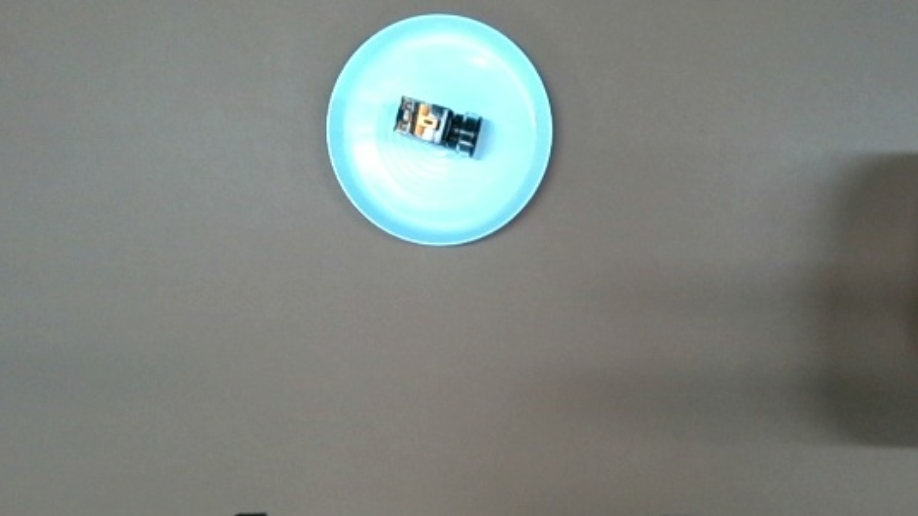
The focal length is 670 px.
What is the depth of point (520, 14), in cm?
54.6
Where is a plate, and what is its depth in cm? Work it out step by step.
Location: (450, 202)
Edge pixels: (439, 14), (439, 245)
Span in the image = 245 - 14 = 231 px
Physical span ~ 18.6 cm
Distance = focal length * physical span / span in the image = 670 * 18.6 / 231 = 53.9 cm
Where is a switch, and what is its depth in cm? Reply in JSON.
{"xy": [441, 125], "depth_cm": 52.0}
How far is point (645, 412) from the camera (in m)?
0.589
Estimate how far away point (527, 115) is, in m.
0.550
